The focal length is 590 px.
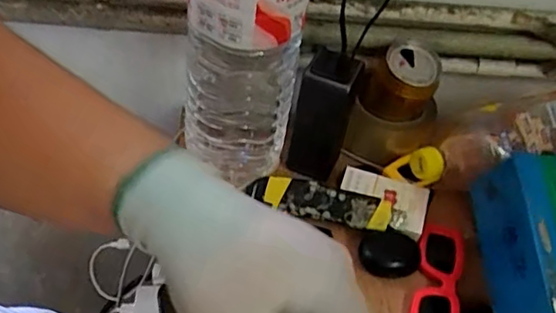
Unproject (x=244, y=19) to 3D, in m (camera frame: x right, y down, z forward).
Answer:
(-0.027, -0.108, 0.474)

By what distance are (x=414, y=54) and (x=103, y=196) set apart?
431 millimetres

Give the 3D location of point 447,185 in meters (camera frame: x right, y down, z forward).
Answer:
(0.186, 0.033, 0.651)

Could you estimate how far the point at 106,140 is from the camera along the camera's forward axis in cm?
29.3

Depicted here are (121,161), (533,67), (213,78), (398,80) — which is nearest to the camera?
(121,161)

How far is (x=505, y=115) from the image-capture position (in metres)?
0.626

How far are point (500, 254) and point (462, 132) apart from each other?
8.21 inches

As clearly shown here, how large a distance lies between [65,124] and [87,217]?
0.048 m

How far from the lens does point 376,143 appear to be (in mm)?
682

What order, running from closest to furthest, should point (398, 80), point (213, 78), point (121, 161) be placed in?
point (121, 161) → point (213, 78) → point (398, 80)

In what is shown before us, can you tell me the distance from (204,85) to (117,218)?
283mm

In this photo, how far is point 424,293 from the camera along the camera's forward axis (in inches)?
21.58

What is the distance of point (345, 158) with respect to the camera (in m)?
0.665

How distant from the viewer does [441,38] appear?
65.7 centimetres

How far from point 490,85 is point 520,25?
8.5 centimetres

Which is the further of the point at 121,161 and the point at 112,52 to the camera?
the point at 112,52

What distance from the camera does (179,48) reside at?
2.053ft

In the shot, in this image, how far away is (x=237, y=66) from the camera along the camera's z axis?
1.668ft

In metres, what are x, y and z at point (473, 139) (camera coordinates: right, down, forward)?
(0.221, -0.018, 0.678)

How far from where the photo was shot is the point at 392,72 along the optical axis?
2.008ft

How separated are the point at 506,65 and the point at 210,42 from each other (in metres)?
0.368

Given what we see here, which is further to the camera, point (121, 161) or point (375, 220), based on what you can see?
point (375, 220)

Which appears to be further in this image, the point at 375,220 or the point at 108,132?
the point at 375,220
